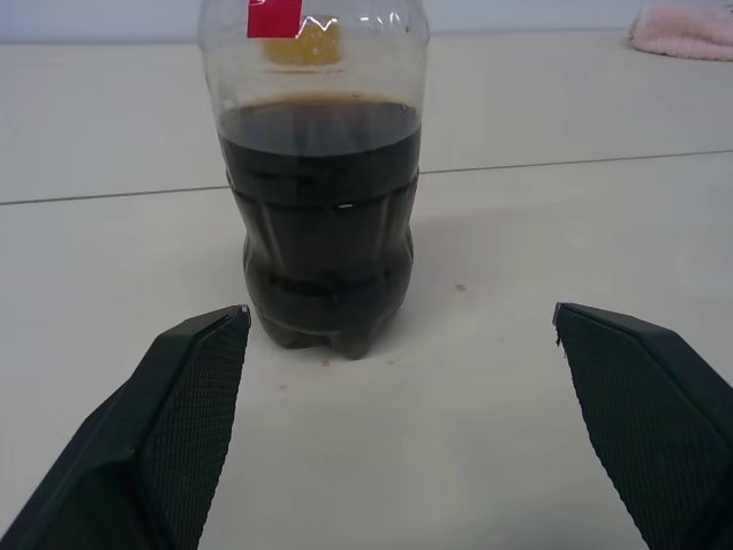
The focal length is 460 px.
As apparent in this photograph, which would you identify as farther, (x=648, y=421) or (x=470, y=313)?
(x=470, y=313)

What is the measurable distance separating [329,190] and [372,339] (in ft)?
0.22

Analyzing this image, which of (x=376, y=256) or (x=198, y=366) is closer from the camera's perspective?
(x=198, y=366)

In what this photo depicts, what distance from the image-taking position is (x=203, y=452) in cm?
7.4

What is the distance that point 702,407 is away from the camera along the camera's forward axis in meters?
0.06

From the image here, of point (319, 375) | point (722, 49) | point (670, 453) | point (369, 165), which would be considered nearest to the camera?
point (670, 453)

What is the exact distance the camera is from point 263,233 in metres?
0.14

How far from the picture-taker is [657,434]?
0.226 ft

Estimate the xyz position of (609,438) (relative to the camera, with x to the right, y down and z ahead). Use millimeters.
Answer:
(44, 30, 82)

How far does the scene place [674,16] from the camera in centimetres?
51.0

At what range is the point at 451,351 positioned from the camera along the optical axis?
6.76 inches

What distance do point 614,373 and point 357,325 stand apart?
0.302ft

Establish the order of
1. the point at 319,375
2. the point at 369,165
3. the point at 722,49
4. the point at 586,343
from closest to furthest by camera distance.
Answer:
the point at 586,343, the point at 369,165, the point at 319,375, the point at 722,49

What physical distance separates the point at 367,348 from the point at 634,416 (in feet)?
0.35

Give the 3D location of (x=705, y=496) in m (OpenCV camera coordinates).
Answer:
(0.046, 0.030, 0.060)

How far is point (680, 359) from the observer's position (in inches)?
2.73

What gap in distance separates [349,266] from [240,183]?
0.138 feet

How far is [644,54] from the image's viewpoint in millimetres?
544

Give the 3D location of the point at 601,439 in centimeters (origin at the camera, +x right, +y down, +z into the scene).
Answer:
(4.4, 3.1, 8.4)

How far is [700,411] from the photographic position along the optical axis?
0.201 feet

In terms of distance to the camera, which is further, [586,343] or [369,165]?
[369,165]

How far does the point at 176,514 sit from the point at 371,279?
0.326ft
